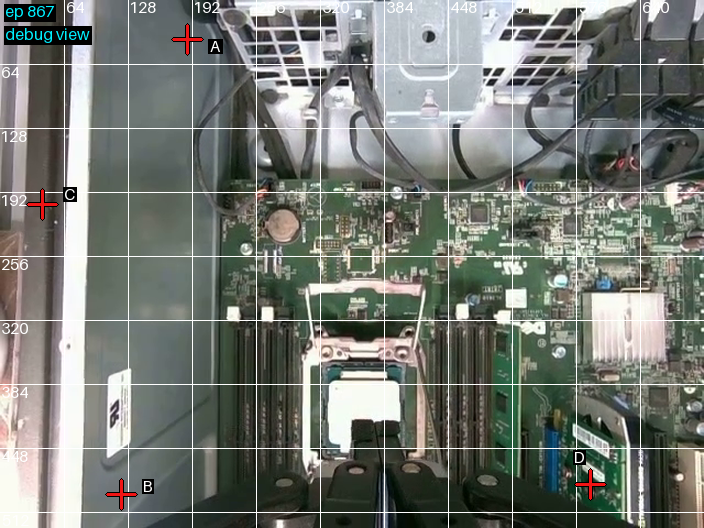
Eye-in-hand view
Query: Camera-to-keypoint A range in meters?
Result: 0.229 m
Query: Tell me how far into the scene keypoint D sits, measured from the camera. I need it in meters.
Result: 0.221 m
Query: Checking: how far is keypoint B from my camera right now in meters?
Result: 0.166 m
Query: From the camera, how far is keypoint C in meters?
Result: 0.127 m
